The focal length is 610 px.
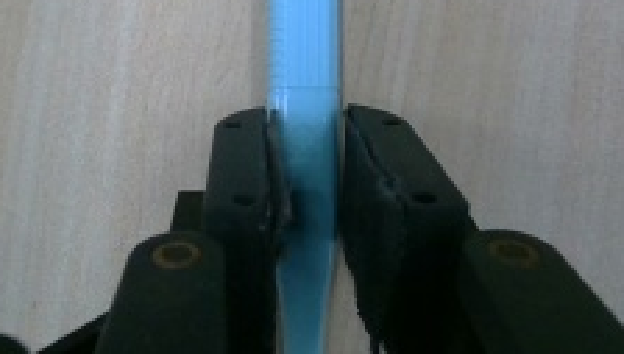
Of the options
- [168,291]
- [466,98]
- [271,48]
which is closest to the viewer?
[168,291]

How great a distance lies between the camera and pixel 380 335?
0.08m

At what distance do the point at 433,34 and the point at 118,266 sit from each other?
7.6cm

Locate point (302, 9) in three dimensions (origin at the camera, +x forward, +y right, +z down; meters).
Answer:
(0.092, -0.002, -0.026)

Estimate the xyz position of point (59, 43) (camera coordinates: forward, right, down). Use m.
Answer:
(0.114, -0.050, -0.026)

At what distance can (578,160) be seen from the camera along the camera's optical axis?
12.1 cm

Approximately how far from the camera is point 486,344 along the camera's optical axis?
0.06 meters

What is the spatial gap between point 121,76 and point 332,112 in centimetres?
4.6

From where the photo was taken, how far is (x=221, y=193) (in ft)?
0.25

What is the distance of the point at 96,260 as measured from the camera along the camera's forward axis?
0.388ft

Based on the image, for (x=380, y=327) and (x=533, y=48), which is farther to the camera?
(x=533, y=48)

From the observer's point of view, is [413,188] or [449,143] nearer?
[413,188]

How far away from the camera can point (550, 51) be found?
0.12 m

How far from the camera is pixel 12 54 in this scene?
0.11m

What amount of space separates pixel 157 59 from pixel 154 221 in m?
0.03

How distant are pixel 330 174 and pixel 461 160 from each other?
0.115 feet

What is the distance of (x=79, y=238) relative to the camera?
11.8 cm

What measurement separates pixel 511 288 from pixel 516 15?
69 millimetres

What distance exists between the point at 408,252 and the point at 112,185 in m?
0.07

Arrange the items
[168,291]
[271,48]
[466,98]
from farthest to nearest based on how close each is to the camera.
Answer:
1. [466,98]
2. [271,48]
3. [168,291]

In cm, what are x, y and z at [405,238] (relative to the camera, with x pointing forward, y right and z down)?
(7.3, 1.1, 0.7)

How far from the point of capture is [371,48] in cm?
11.7
